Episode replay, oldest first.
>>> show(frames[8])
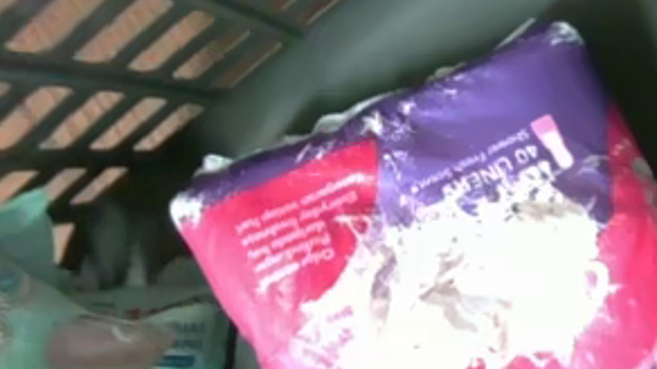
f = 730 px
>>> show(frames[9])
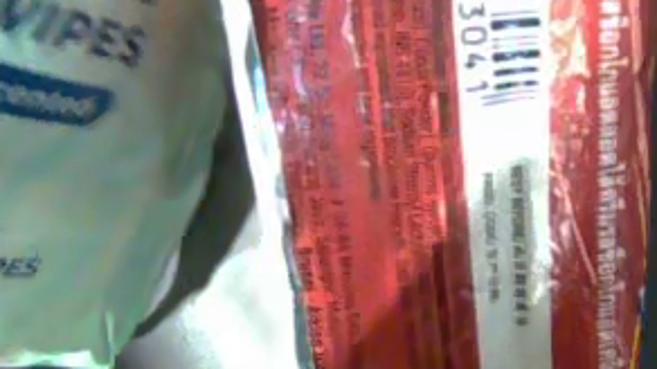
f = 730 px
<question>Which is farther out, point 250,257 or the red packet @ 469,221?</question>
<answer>It's point 250,257.</answer>
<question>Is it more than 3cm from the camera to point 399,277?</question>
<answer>Yes</answer>
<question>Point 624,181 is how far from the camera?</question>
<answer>The depth is 6.3cm.</answer>
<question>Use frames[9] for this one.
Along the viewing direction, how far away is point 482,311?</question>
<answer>Estimated at 6.6cm.</answer>
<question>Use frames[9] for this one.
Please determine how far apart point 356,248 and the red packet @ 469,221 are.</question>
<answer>~1.0cm</answer>
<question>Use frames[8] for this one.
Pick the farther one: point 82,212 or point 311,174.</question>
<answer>Point 82,212 lies farther out.</answer>
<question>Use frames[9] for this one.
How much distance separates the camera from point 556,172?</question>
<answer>6.2cm.</answer>
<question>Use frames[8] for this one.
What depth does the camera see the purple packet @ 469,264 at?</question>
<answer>The depth is 20.5cm.</answer>
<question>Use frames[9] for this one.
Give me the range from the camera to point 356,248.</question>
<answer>Somewhere near 6.5cm.</answer>
